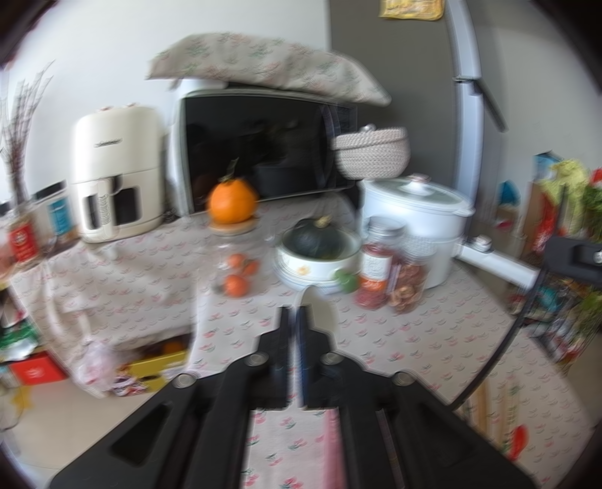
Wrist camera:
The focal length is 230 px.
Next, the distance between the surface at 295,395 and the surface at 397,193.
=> 36.0 cm
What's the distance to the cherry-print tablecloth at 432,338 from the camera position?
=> 30.1 cm
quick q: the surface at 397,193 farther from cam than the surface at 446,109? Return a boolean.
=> false
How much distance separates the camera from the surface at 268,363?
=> 7.7 cm
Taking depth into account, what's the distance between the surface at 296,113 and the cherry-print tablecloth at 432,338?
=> 53.7 cm
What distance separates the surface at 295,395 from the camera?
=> 23.5 cm
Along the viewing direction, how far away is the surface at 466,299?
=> 37.3 cm
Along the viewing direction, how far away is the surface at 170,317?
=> 49.1 cm
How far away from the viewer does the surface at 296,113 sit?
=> 46.7 cm
